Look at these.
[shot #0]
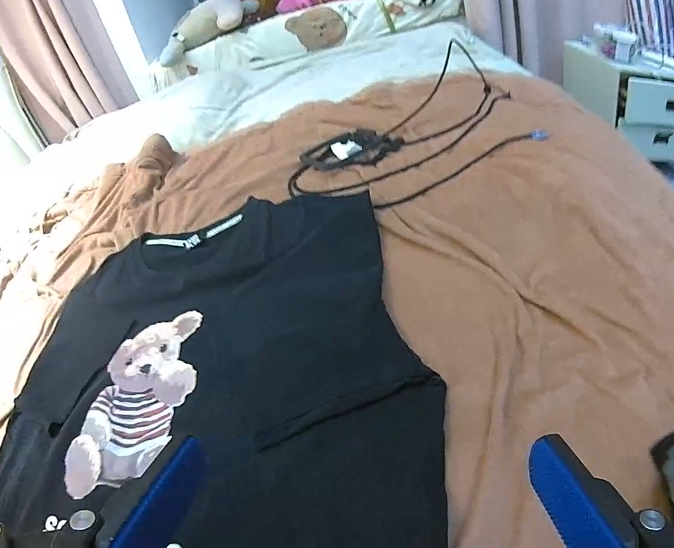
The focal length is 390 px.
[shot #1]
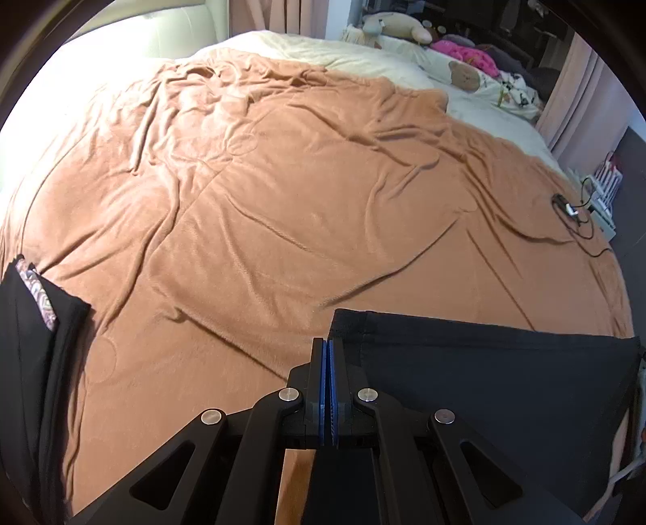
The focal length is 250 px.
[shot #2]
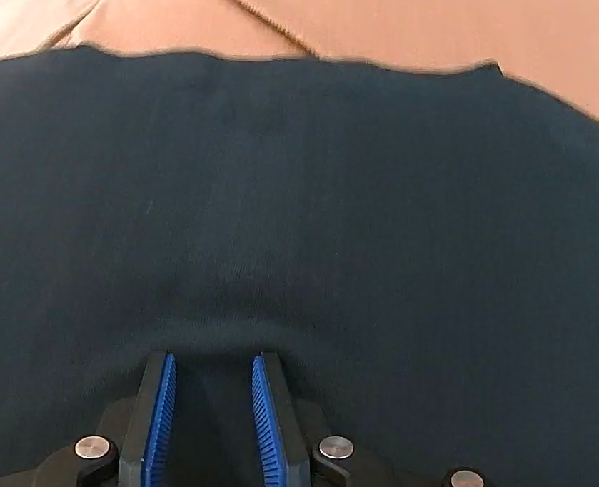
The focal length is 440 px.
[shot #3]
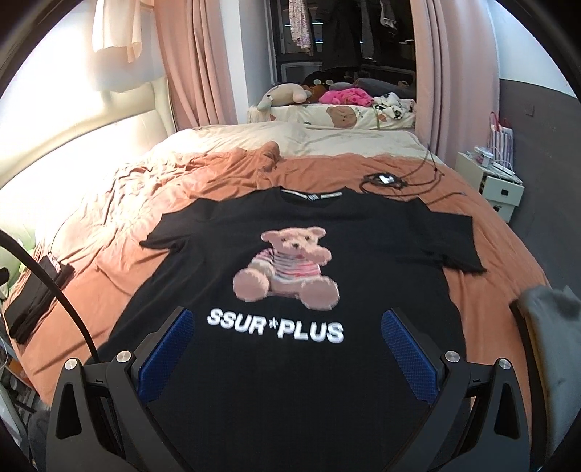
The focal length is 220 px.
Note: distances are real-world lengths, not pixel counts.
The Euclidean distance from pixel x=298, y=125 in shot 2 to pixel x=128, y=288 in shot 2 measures 8.4 cm.
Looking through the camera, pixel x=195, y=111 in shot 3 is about 131.6 cm away.
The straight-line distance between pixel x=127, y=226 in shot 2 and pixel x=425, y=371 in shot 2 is 10.7 cm.
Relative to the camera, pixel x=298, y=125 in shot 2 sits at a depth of 16.4 cm.
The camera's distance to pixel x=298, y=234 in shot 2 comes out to 14.4 cm.
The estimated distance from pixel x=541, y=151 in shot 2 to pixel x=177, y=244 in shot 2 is 14.1 cm.
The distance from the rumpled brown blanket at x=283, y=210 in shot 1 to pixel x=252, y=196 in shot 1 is 5.2 cm.
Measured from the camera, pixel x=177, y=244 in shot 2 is 14.3 cm away.
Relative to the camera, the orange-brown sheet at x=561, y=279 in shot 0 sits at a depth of 33.3 cm.
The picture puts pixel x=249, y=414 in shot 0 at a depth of 31.0 cm.
